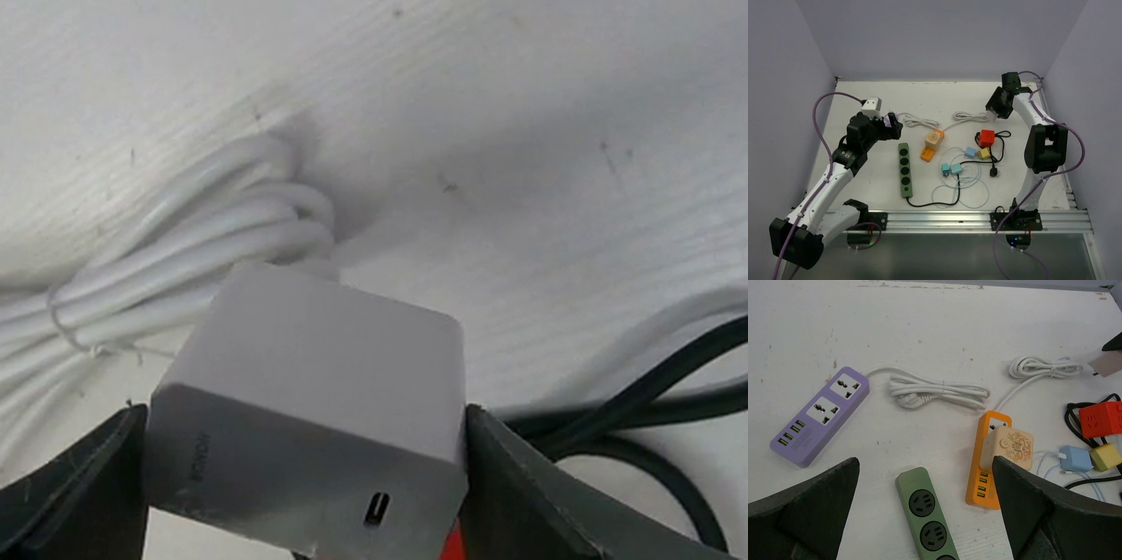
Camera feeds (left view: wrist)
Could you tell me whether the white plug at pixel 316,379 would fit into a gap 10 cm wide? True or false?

true

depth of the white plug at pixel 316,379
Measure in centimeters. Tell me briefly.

The z-distance from the camera to the white plug at pixel 316,379 is 13.3 cm.

